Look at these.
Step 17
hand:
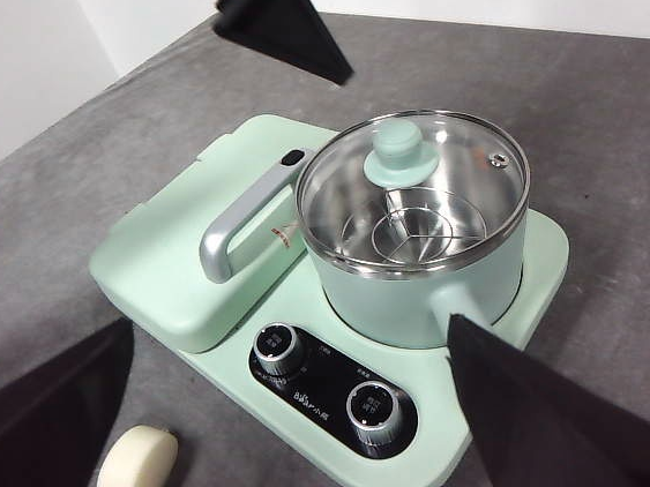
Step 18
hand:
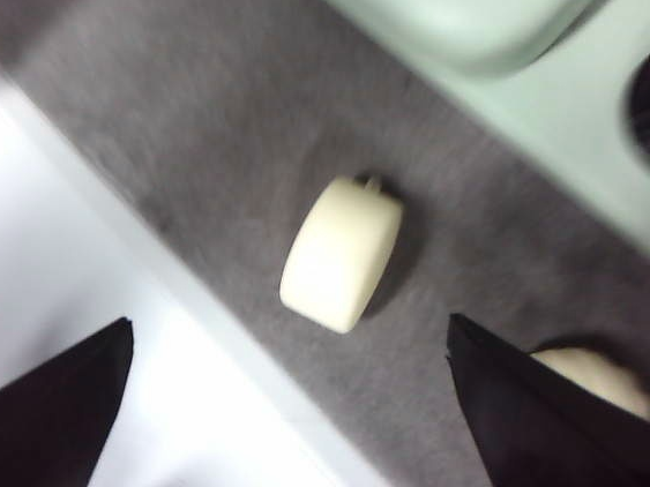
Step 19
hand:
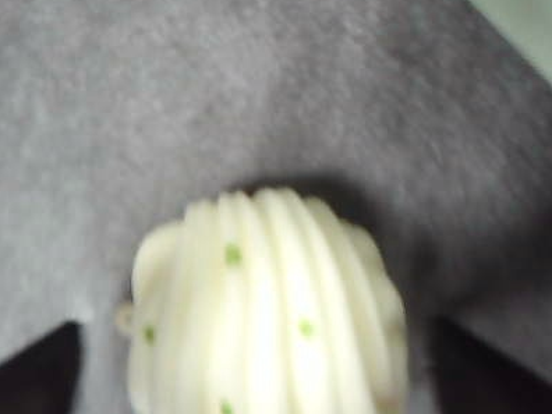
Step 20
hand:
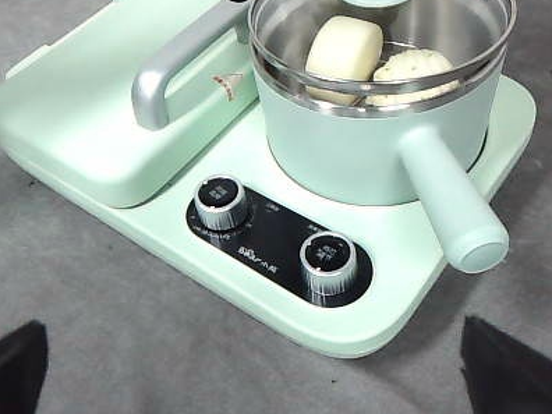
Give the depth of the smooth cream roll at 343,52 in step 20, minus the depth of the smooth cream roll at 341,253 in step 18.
199 millimetres

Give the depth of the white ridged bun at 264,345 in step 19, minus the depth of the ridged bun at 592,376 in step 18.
-87 millimetres

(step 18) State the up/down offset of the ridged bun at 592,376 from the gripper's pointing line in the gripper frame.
down 54 millimetres

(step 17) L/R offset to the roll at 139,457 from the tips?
left 109 millimetres

